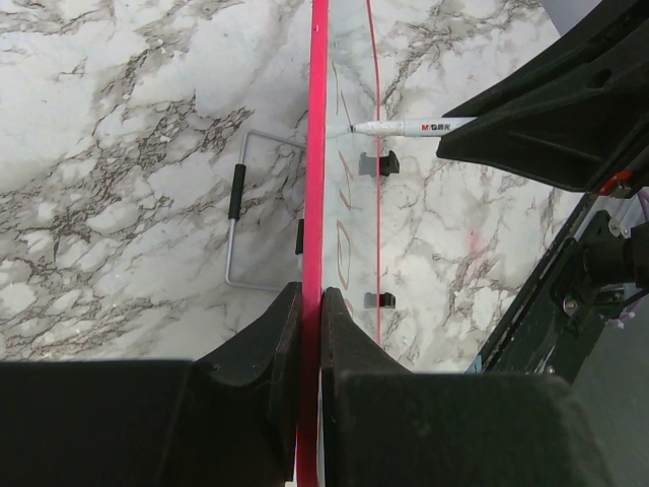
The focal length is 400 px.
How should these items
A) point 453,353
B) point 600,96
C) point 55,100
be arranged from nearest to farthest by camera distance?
1. point 600,96
2. point 55,100
3. point 453,353

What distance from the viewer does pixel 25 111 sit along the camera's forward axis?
312mm

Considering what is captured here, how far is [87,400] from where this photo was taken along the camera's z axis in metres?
0.033

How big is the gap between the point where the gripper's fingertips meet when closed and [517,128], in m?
0.141

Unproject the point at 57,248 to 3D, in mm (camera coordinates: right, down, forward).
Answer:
(-211, 0, 308)

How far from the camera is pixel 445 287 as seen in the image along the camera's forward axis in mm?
471

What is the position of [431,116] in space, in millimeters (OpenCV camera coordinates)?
(132, -168, 503)

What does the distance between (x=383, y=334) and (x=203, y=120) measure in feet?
0.925

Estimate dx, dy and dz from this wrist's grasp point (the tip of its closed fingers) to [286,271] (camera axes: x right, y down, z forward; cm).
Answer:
(-3.3, 0.4, 23.8)

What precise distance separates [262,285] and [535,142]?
0.257 m

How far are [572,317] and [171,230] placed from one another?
1.760 ft

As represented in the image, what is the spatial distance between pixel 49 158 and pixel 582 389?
677mm

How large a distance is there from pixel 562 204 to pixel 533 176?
44.8cm

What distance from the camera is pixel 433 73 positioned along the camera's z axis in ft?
1.691

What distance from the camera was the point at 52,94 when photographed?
32.2 centimetres

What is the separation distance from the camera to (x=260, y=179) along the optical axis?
15.34 inches

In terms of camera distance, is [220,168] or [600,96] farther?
[220,168]

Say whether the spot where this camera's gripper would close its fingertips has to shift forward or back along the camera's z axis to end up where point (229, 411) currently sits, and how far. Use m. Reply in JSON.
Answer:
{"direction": "back", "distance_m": 0.108}

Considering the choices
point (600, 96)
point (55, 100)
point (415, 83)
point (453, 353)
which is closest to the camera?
point (600, 96)

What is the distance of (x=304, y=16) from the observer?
44.1 cm

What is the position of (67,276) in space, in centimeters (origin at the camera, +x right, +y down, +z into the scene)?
(-20.4, 2.2, 30.8)

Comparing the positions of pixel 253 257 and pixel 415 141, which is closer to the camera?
pixel 253 257

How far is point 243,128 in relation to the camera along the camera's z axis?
0.390 meters

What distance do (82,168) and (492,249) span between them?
0.463m

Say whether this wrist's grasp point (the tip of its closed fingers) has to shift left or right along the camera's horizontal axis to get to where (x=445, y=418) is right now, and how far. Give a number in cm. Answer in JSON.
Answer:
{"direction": "right", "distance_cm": 1.6}

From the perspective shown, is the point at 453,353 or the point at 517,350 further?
the point at 517,350

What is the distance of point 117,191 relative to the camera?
33.2 cm
